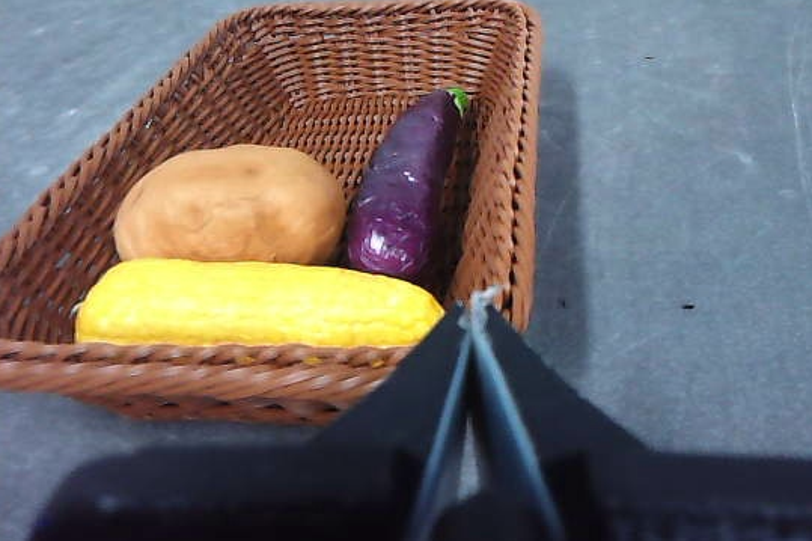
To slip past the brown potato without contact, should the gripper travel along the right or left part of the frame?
right
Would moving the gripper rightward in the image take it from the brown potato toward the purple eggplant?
yes
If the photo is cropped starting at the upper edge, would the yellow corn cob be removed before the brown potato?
no
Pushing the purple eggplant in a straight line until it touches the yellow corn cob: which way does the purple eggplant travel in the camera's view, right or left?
left
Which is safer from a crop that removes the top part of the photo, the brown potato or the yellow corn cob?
the yellow corn cob
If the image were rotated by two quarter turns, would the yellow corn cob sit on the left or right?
right
